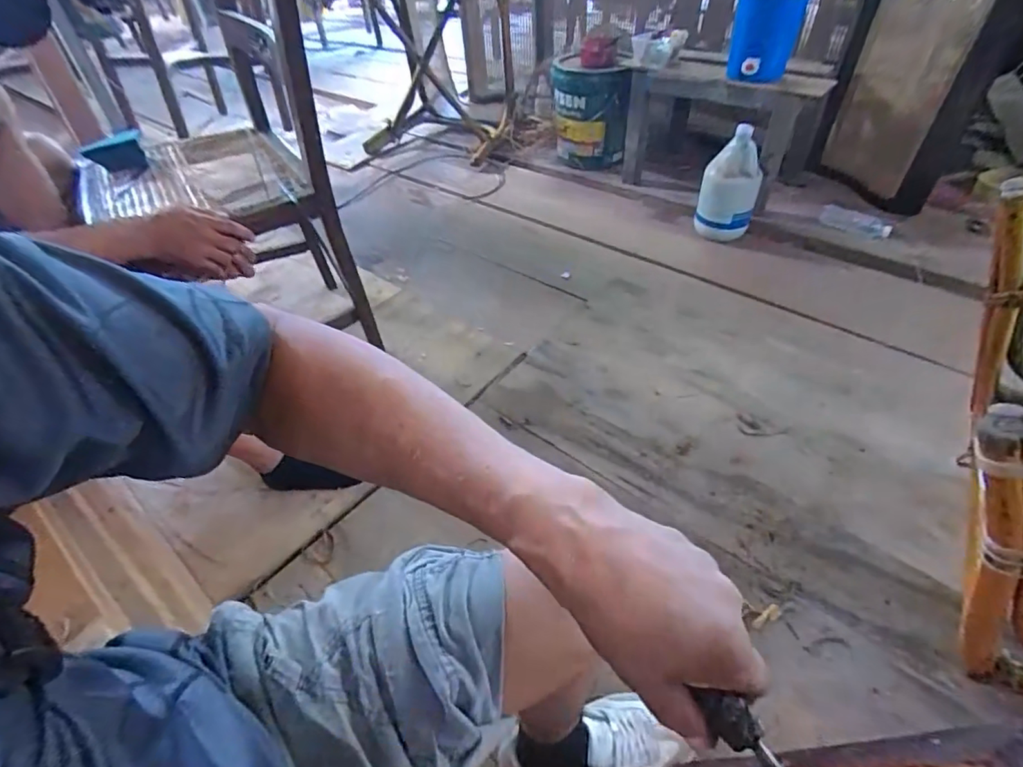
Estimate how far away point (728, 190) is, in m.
1.409
